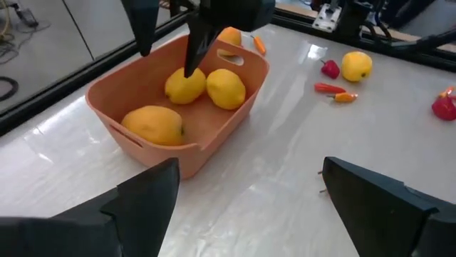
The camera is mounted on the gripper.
If someone looked at this image through the back of the sheet, on which side of the red pepper at (322, 88) would they see the fruit at (225, 86), right or left? Return JSON.
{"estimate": "right"}
Suppose the red pepper at (322, 88) is moved to where the fruit at (225, 86) now sits. Which way does it go in the image, left or right? Return JSON.
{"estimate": "left"}
